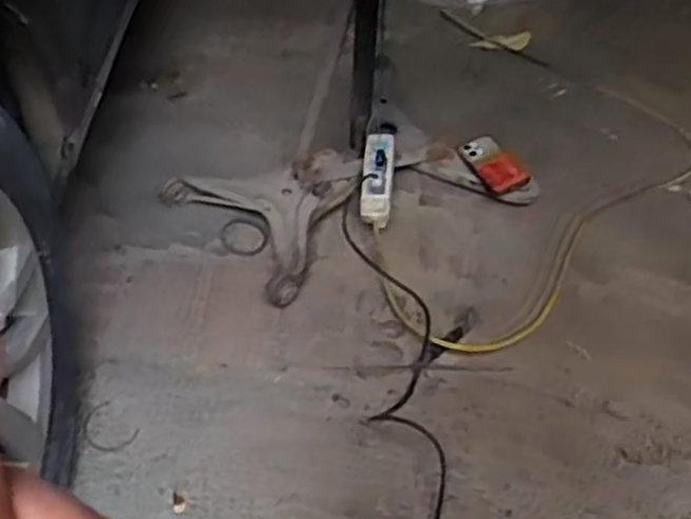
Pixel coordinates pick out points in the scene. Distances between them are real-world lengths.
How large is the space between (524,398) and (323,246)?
0.449 m

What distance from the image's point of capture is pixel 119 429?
1.135 metres

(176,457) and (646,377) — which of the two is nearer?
(176,457)

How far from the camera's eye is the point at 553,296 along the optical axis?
1364mm

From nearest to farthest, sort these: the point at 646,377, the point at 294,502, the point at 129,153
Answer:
1. the point at 294,502
2. the point at 646,377
3. the point at 129,153

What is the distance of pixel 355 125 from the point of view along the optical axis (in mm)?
1487

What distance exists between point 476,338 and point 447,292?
0.342 feet

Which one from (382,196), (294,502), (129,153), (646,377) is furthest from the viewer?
(129,153)

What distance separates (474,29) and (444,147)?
1.511 feet

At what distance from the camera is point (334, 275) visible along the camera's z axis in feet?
4.595

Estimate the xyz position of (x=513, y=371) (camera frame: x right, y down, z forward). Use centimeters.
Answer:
(26.4, 17.6, 126.2)

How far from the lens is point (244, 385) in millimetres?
1198

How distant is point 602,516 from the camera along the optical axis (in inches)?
42.50

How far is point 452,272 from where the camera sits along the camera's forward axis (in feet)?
4.516

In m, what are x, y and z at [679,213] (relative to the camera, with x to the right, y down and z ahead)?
(0.609, -0.084, 1.476)

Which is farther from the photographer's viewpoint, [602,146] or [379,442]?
[602,146]

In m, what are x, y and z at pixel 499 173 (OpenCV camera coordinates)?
(0.280, -0.157, 1.454)

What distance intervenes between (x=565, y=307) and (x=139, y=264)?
0.737 meters

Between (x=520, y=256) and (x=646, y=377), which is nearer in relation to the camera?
(x=646, y=377)

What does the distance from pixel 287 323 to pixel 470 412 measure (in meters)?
0.319

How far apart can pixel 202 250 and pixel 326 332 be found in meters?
0.293

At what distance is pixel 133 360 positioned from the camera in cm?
123.7

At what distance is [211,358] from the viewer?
122.7 cm
